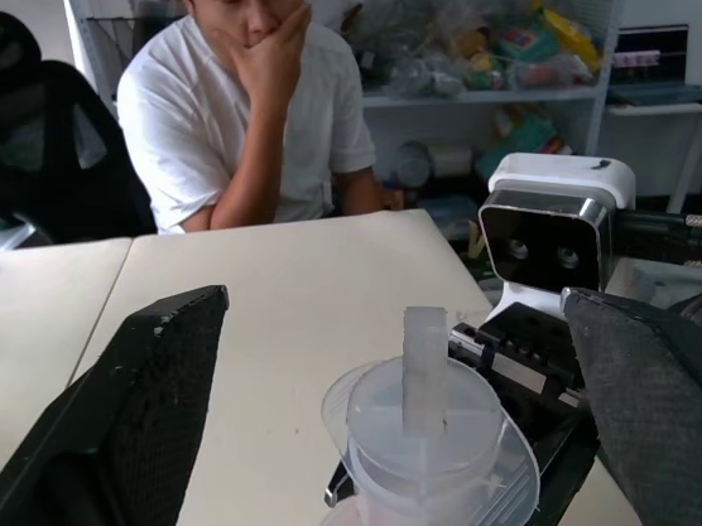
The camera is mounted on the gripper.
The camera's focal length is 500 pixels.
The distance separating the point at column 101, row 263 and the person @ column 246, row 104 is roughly 365 millimetres.
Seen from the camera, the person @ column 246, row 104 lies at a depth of 810 millimetres.
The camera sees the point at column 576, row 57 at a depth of 1468 millimetres.
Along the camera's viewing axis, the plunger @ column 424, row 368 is 108 millimetres out.
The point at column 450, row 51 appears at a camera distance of 1530 millimetres.
